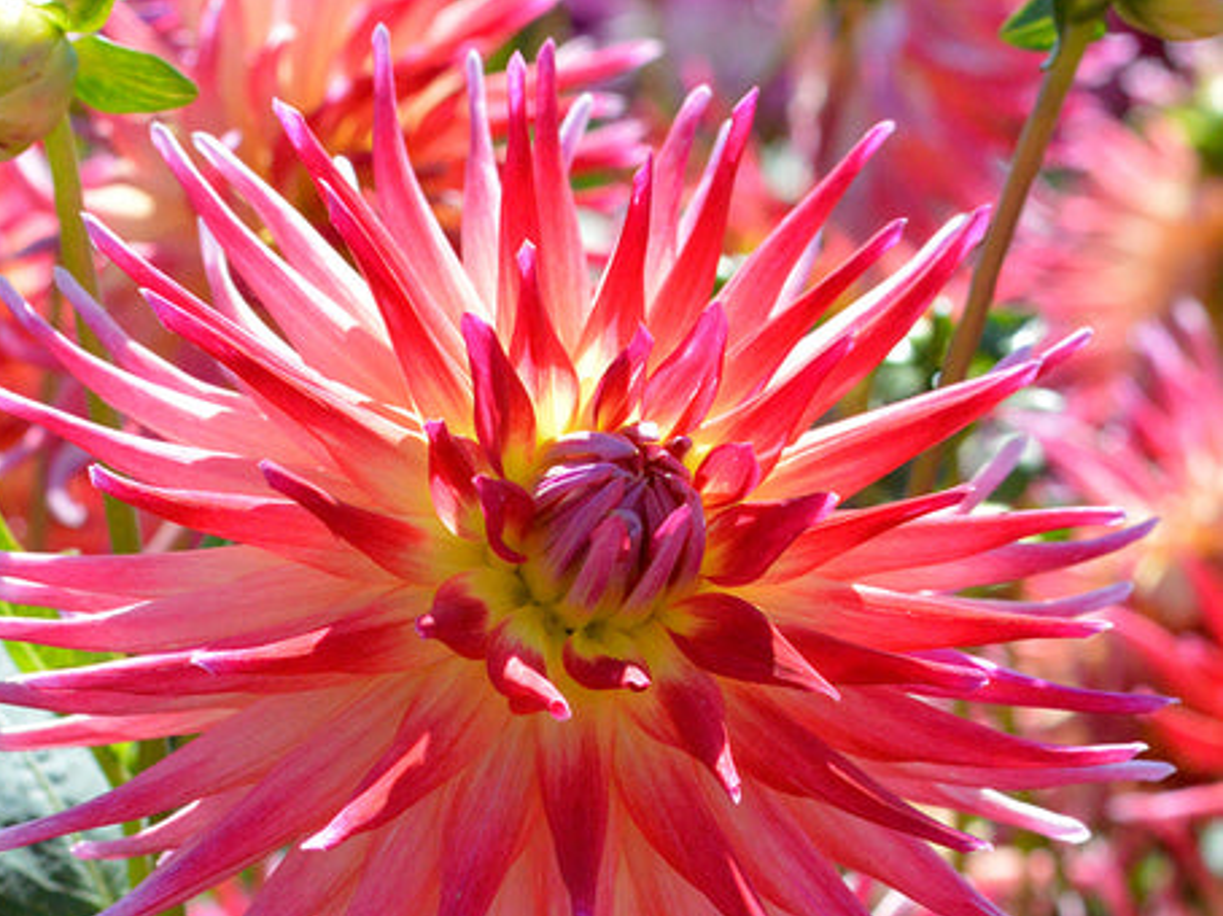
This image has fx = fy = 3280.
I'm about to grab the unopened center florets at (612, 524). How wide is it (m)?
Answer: Around 0.022 meters across.
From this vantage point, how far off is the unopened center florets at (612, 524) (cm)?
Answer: Its depth is about 38.7 centimeters.
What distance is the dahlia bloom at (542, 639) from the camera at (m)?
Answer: Somewhere near 0.398 meters.
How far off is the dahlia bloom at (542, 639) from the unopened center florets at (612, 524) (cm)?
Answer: It's about 1.9 centimeters.
